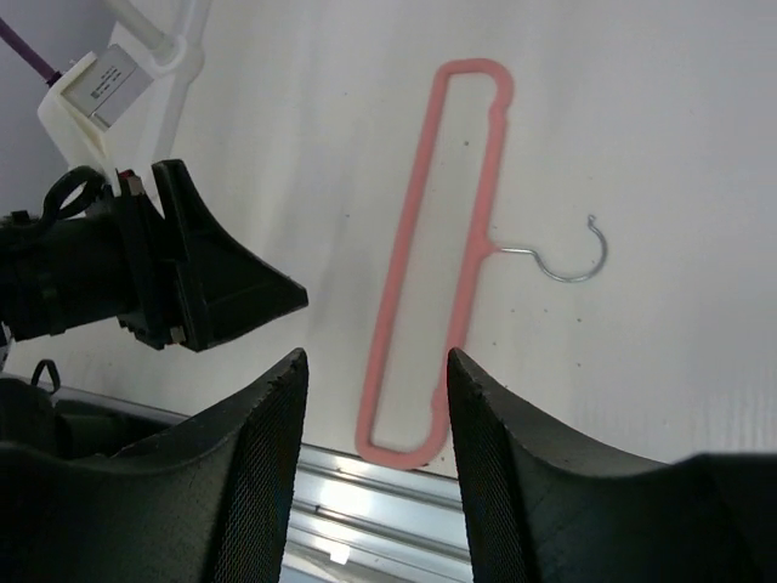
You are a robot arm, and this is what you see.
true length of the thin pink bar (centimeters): 35
